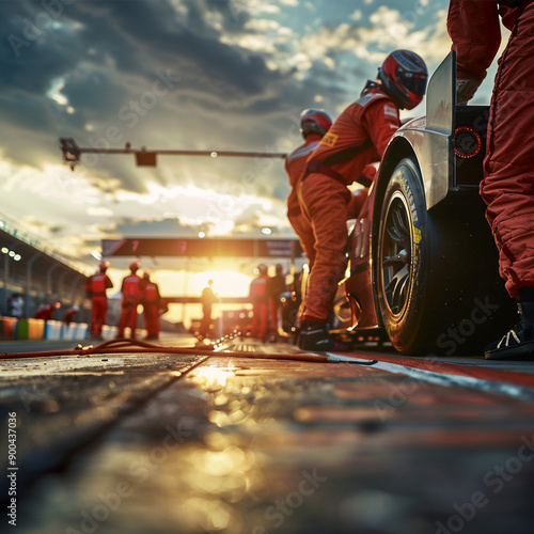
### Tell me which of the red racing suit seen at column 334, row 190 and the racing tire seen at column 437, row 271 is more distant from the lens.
The red racing suit.

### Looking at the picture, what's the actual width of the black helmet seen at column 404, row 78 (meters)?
0.23 m.

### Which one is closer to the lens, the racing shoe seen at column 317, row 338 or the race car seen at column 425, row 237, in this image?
The race car.

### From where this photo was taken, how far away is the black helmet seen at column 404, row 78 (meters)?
3.98 m.

